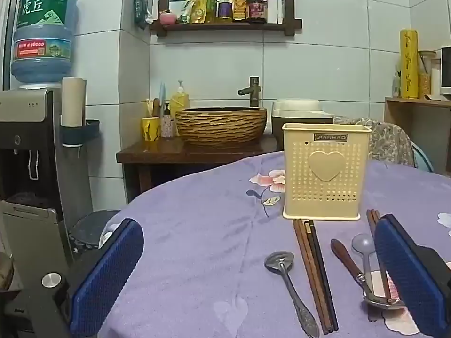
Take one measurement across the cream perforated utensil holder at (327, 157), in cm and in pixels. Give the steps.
Actual size ≈ 12.9 cm
Edges: (285, 171), (364, 173)
Size in the image = √((364 − 285)² + (173 − 171)²) = 79 px
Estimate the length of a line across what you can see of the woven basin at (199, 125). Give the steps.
Actual size ≈ 14.1 cm
Edges: (221, 107), (222, 145)
Size in the image = √((222 − 221)² + (145 − 107)²) = 38 px
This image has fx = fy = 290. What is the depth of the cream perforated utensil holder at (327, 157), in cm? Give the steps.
Distance = focal length × actual size ÷ size in the image = 290 × 12.9 ÷ 79 = 47.4 cm
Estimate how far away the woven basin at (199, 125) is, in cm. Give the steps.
Distance = focal length × actual size ÷ size in the image = 290 × 14.1 ÷ 38 = 107.6 cm
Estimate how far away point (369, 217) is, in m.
0.451
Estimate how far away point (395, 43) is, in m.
1.479
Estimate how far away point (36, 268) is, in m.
0.797
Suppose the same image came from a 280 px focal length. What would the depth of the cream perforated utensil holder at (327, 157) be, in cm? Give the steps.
Distance = focal length × actual size ÷ size in the image = 280 × 12.9 ÷ 79 = 45.7 cm
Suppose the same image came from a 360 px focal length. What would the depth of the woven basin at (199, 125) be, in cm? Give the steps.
Distance = focal length × actual size ÷ size in the image = 360 × 14.1 ÷ 38 = 133.6 cm
